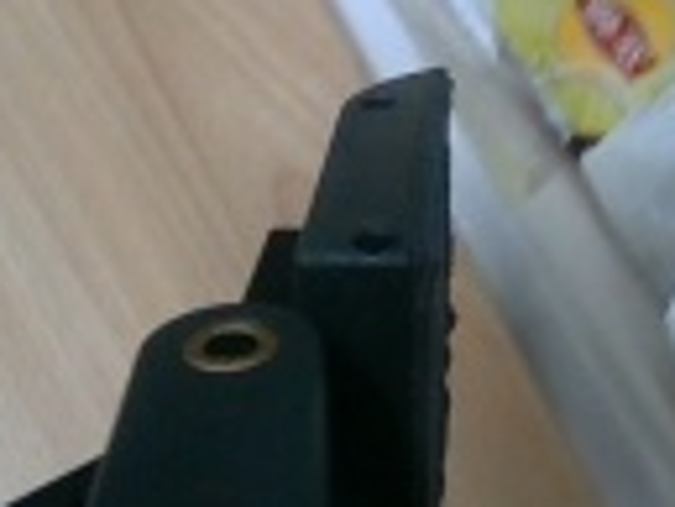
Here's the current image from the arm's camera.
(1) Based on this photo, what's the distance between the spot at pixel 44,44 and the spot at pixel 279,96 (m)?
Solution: ~0.046 meters
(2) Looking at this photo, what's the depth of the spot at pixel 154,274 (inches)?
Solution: ~7.4 inches
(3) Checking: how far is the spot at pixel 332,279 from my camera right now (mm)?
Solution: ~75 millimeters
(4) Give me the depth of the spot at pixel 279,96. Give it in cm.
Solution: ~20.3 centimeters
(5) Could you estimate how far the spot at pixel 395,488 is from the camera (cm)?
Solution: ~8.0 centimeters
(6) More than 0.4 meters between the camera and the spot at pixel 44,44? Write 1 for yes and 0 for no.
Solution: 0
